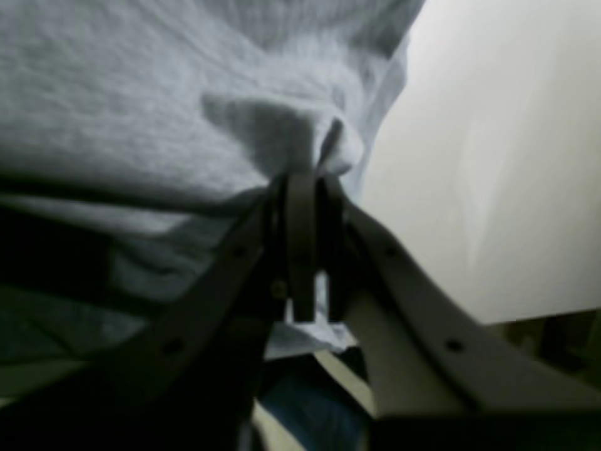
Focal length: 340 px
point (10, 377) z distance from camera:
13.6 centimetres
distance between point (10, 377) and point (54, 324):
2.6 centimetres
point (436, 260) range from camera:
27.9 centimetres
